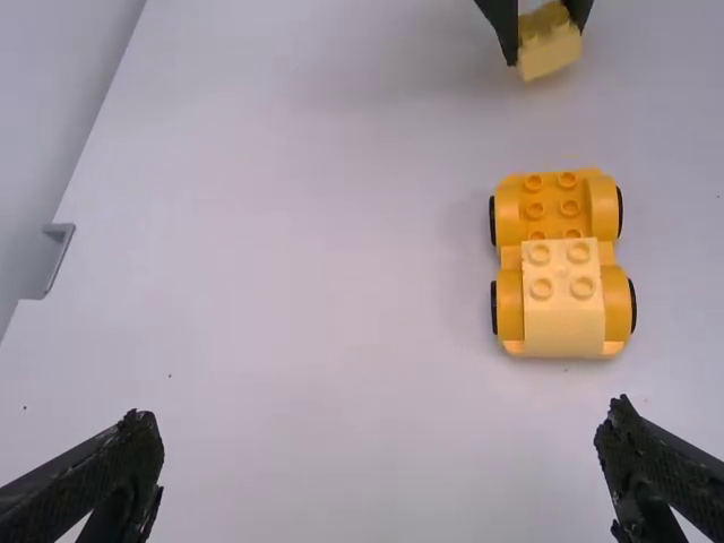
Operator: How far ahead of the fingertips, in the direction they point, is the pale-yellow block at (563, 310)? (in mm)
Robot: It's 89 millimetres.
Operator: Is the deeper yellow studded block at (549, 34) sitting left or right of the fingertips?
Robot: Right for the deeper yellow studded block at (549, 34).
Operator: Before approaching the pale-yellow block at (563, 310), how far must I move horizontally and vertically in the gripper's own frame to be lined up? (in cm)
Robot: It's 8.0 centimetres to the right and 2.2 centimetres down.
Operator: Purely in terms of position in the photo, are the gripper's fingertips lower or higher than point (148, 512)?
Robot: The gripper's fingertips are higher in the photo.
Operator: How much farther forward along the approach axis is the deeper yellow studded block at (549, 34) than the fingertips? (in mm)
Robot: About 206 millimetres along the axis.
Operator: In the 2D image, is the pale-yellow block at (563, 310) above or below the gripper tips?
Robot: The pale-yellow block at (563, 310) appears above the gripper tips in the 2D image.
